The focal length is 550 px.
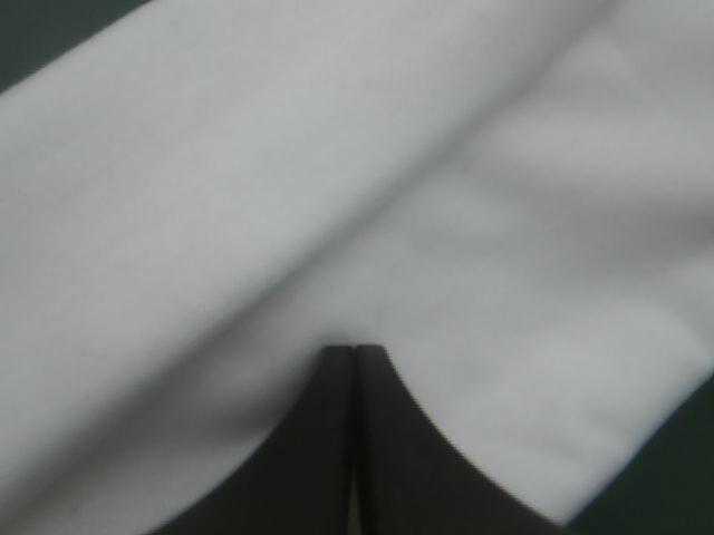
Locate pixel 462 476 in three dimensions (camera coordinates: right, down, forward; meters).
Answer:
(0.014, 0.030, 0.071)

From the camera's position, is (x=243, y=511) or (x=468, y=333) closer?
(x=243, y=511)

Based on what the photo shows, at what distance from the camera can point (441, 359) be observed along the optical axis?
130mm

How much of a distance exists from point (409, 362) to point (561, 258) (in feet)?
0.147

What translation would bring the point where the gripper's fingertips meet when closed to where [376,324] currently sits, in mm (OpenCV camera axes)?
(4, -12, 6)

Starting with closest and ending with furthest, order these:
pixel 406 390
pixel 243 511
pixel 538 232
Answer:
pixel 243 511, pixel 406 390, pixel 538 232

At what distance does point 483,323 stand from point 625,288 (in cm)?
3.8

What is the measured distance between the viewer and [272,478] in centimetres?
7.0

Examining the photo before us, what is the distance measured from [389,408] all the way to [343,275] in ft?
0.133

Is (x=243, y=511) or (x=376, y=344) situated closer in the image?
(x=243, y=511)

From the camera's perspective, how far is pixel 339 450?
7.8cm

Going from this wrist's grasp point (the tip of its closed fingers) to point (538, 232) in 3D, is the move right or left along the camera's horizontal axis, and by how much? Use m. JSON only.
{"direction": "right", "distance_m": 0.043}

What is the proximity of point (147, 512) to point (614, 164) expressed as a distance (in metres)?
0.129

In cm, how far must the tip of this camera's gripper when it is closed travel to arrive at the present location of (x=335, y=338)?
1.2

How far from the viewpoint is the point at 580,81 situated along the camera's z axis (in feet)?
0.429

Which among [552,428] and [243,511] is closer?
[243,511]

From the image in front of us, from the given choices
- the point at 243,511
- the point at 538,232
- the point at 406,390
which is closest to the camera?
the point at 243,511

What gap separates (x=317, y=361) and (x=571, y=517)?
74 mm

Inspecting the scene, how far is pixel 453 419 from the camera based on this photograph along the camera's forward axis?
131mm

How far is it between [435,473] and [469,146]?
7.8 cm

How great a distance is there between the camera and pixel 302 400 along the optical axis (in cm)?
9.1

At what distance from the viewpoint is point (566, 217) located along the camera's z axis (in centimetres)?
13.2

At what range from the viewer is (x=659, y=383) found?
0.451 feet

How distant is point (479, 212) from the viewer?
0.128 metres

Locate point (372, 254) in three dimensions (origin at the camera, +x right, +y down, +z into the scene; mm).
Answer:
(4, 3, 125)

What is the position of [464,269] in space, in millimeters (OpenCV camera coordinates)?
(26, 7, 129)
